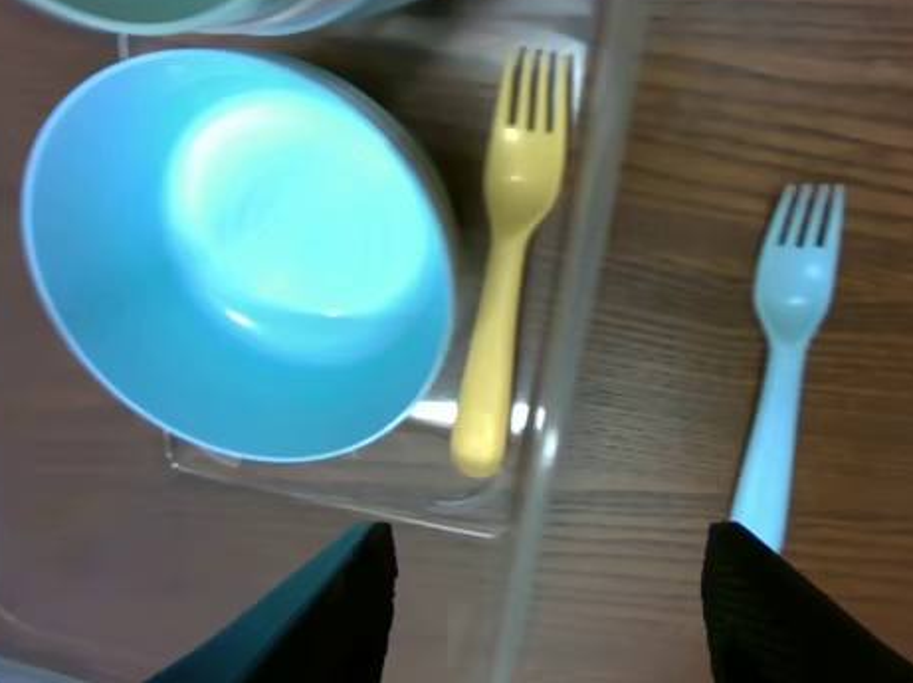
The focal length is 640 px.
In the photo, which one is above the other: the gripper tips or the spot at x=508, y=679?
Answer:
the gripper tips
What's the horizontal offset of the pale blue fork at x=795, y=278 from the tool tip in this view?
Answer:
right: 8.5 centimeters
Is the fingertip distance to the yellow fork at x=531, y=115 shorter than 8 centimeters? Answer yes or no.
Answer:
no
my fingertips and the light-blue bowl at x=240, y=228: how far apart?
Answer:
17.1 centimeters
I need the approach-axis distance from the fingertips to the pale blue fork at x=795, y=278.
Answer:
12.9 centimeters
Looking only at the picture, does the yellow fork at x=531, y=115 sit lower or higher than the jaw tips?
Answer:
higher
